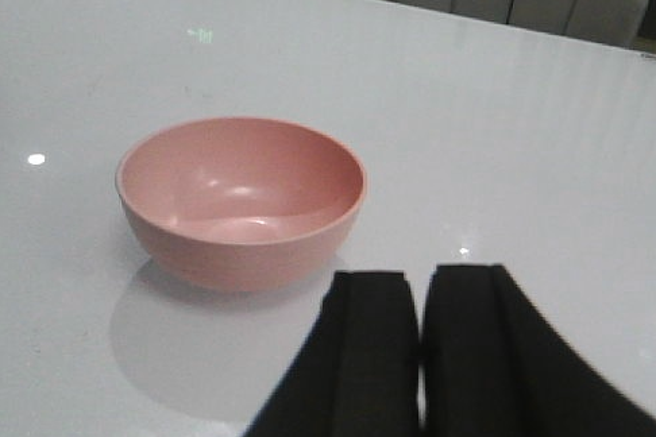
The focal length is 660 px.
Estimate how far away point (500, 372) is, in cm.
8.7
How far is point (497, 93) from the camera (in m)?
0.69
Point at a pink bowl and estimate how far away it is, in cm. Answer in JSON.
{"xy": [240, 204], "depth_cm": 41.0}
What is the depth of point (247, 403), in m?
0.31
